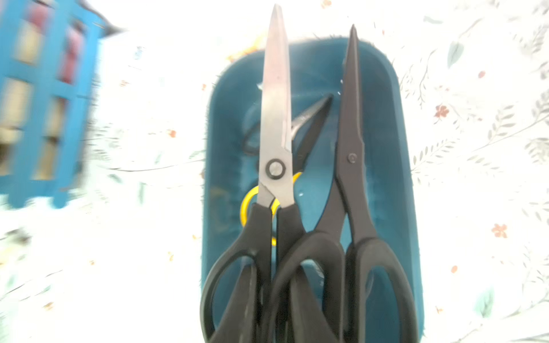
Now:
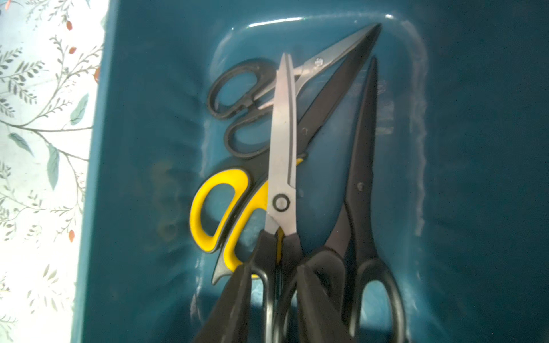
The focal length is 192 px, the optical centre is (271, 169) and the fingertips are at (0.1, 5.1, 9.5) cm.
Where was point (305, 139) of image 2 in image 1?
[300, 161]
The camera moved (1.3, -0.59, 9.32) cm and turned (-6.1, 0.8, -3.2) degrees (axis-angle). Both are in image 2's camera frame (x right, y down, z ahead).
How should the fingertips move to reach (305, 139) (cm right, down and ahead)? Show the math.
In image 1: (300, 161)
Lens distortion: small
Corrected for the turn = (300, 161) rotated by (6.1, -0.8, 3.2) degrees = (299, 142)
Disparity in x = 299 − 305 = -6 px, too small to triangulate
Depth ≈ 12.3 cm
Right of the camera = (x − centre x) × depth ÷ focal length = (305 − 271) × 12.3 ÷ 192 = 2.2 cm
Down from the camera = (y − centre y) × depth ÷ focal length = (139 − 169) × 12.3 ÷ 192 = -1.9 cm
Offset = (right, down, depth) − fingertips = (2.2, -1.9, 12.3) − (0.1, 5.1, 9.5) = (2.1, -7.0, 2.8) cm
Between the fingers? no
